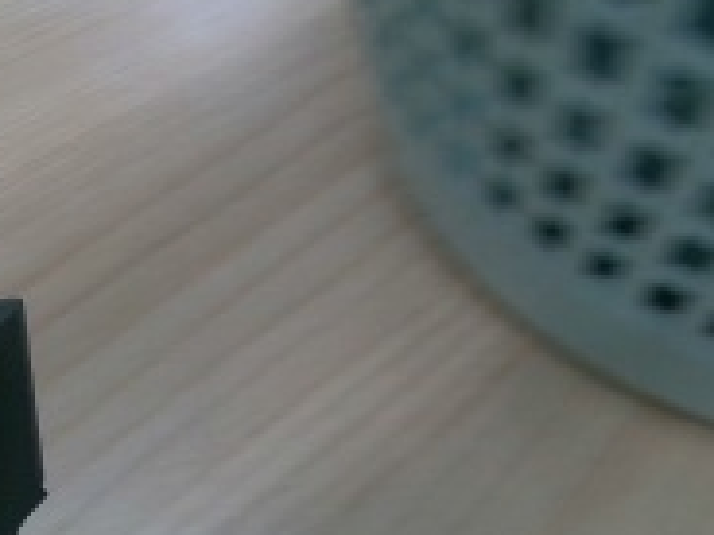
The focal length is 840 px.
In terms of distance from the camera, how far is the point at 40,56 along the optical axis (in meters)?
0.197

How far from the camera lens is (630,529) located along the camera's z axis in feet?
0.479

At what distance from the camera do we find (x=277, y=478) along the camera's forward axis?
0.146 metres

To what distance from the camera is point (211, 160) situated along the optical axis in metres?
0.182

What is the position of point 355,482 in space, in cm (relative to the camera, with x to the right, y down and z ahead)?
(0.0, 3.8, 14.7)

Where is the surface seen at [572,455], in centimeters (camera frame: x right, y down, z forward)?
(3.9, 3.4, 15.2)

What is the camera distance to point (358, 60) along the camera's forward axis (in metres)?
0.200

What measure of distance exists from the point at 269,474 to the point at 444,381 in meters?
0.037

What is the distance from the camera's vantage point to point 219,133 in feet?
0.609

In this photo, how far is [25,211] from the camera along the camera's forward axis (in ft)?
0.566

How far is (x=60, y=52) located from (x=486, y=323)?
11.9 centimetres

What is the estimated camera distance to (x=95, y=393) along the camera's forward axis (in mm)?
153

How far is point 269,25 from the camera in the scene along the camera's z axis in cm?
20.5

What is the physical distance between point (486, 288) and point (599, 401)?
3.0cm

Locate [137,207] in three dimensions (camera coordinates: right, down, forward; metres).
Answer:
(-0.046, -0.013, 0.174)

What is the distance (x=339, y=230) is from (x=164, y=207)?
0.037 meters

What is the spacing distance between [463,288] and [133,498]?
0.241 ft
